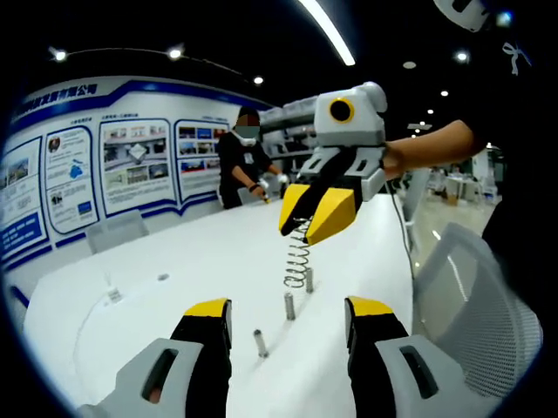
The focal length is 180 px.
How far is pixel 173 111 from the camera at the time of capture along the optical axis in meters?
1.79

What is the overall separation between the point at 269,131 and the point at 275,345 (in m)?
3.45

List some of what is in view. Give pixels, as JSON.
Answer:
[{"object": "spring", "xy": [296, 257]}]

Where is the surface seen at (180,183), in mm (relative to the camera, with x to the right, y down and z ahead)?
(-1320, -380, 2051)

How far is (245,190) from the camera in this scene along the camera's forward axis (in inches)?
61.02

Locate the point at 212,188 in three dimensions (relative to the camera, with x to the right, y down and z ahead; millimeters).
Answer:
(-1034, -355, 2492)

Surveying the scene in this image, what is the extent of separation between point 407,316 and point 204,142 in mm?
2716

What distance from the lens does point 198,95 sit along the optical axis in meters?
2.05

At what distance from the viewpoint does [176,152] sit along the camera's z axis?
1.95 m

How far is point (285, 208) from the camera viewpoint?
0.14 m

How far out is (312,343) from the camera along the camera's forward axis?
0.23 metres

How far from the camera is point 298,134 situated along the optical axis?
3.76m

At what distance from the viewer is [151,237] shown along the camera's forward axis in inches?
31.96

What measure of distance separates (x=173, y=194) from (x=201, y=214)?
0.53 metres

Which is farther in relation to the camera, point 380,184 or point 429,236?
point 429,236

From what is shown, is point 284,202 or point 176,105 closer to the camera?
point 284,202

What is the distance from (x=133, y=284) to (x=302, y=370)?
0.51m

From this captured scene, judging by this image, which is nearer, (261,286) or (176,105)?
(261,286)
